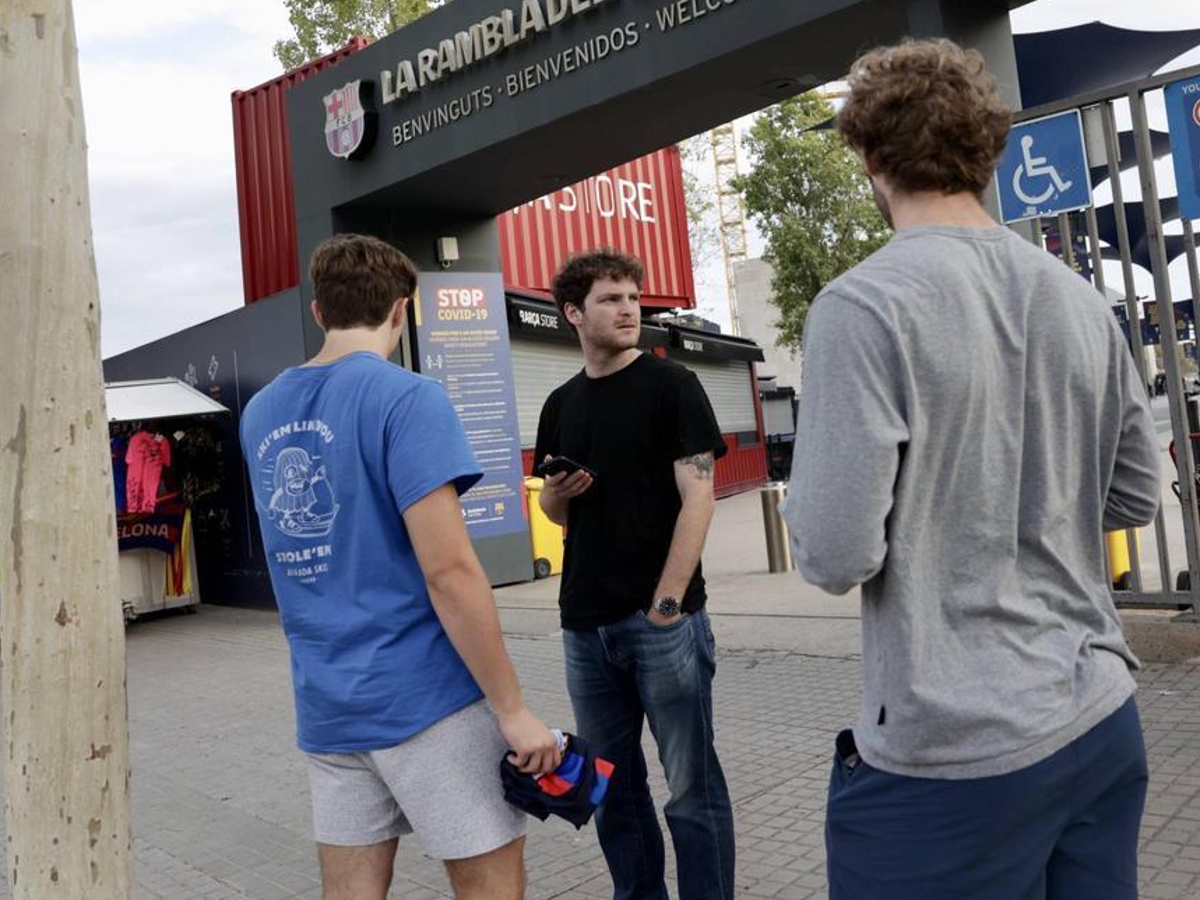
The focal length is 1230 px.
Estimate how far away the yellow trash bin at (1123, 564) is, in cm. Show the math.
Endpoints: (1120, 530), (1124, 590)
Real size ≈ 35.1 cm
Apparent size = √((1124 - 1120)² + (590 - 530)²) = 60 px
Distance = focal length × real size / apparent size = 1230 × 35.1 / 60 = 719.5 cm
